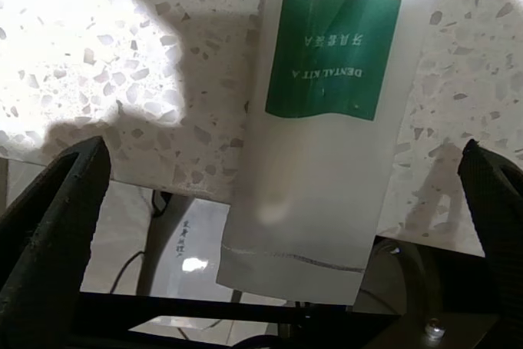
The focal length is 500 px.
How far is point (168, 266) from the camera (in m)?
0.879
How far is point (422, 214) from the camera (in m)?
0.145
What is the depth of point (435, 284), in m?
0.299
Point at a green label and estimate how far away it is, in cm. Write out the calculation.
Position in the image: (335, 26)
Endpoints: (276, 47), (385, 65)
Apparent span = √((385 − 276)² + (65 − 47)²) = 110 px
Physical span ≈ 2.7 cm
Distance from the camera = focal length × physical span ÷ apparent span = 500 × 2.7 ÷ 110 = 12.3 cm
